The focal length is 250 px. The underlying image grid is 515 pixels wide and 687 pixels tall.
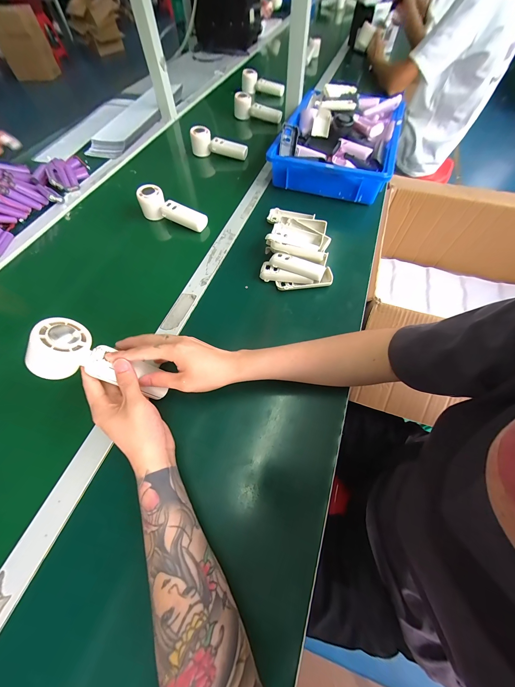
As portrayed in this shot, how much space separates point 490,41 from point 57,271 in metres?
1.64

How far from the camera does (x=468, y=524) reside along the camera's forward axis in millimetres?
219

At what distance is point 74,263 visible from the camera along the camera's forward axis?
75.0 cm

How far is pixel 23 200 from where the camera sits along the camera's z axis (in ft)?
1.93

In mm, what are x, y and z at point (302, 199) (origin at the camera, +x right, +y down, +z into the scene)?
(117, -377, 660)

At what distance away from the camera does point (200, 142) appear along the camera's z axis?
0.71m

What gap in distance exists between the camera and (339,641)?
39.8 centimetres

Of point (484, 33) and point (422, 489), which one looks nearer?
point (422, 489)

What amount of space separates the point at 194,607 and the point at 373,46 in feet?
5.94

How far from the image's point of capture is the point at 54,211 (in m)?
0.63

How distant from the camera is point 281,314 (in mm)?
468

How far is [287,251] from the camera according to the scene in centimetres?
49.5

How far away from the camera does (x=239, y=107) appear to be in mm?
837

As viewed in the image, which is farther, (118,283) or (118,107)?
(118,107)

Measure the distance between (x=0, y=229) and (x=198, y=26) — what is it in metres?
1.45

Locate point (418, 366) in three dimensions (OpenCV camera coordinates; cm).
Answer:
(19.7, 2.8, 30.9)

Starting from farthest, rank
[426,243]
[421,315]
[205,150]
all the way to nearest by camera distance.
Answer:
[426,243] → [205,150] → [421,315]

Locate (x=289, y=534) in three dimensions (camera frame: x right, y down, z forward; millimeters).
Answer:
(44, 260, 344)

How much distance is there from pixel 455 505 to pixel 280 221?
0.54 metres

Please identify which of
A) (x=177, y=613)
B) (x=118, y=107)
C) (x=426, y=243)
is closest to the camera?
(x=177, y=613)

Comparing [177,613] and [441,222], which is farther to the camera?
[441,222]

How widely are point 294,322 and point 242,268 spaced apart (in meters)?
0.16

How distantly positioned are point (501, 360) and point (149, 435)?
1.202ft
